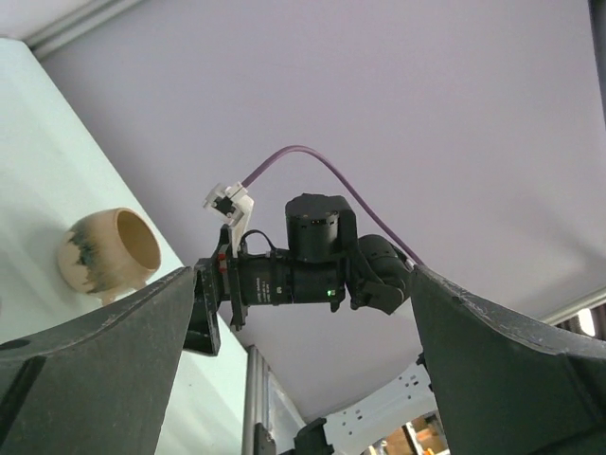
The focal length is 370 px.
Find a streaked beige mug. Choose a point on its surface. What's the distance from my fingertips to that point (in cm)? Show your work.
Where the fingertips would meet: at (301, 274), depth: about 14.9 cm
Streaked beige mug: at (105, 257), depth: about 40.0 cm
Forward = object depth - fingertip depth = 40.0 - 14.9 = 25.1 cm
Right of the fingertips: about -21.7 cm
Down from the fingertips: about 1.2 cm
Straight-line distance = sqrt(forward^2 + right^2 + down^2) = sqrt(25.1^2 + (-21.7)^2 + 1.2^2) = 33.2 cm
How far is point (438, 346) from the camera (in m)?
0.115
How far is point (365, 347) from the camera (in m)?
0.945
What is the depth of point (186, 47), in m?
0.647
